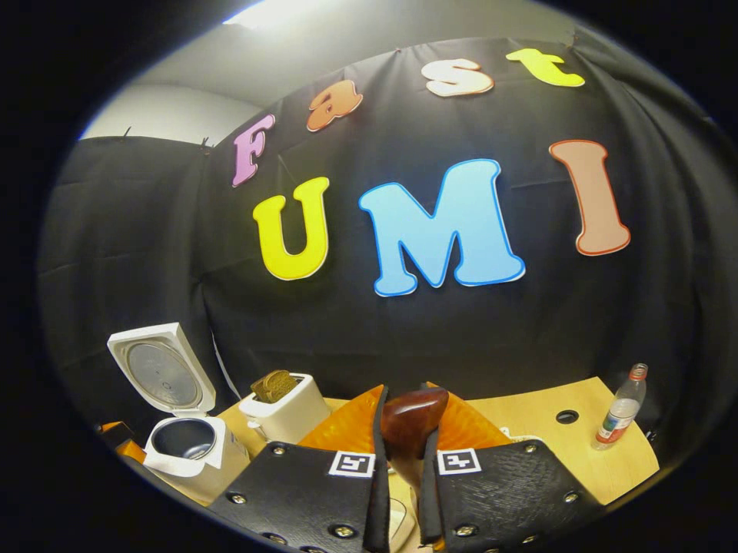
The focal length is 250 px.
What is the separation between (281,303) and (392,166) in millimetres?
572

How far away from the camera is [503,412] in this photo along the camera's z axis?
442mm

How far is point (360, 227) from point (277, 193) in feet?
1.174

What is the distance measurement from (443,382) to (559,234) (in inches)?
19.53

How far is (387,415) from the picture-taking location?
3.52 inches

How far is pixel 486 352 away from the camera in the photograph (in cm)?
50.5

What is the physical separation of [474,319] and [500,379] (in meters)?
0.198

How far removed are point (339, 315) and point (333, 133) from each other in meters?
0.615

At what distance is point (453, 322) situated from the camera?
0.534 m

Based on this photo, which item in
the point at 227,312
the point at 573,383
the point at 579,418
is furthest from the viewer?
the point at 227,312

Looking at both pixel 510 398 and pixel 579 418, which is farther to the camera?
pixel 510 398

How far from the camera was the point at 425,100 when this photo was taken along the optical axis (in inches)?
19.50

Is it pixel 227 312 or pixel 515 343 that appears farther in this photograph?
pixel 227 312

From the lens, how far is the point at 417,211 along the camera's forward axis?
541mm

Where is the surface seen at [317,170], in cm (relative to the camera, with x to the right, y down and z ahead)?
(-16.3, -35.3, 66.2)

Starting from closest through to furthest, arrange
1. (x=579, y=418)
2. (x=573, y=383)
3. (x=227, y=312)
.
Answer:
1. (x=579, y=418)
2. (x=573, y=383)
3. (x=227, y=312)

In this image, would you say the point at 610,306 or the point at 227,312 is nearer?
the point at 610,306

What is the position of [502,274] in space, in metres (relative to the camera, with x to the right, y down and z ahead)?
(0.279, -0.006, 0.465)

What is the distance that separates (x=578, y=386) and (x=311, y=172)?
3.308 feet

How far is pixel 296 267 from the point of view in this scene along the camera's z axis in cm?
72.5

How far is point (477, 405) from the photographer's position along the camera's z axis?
50.7cm

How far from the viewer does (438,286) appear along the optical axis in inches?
21.22

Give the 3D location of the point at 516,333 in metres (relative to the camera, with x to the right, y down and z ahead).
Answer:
(0.327, 0.147, 0.468)
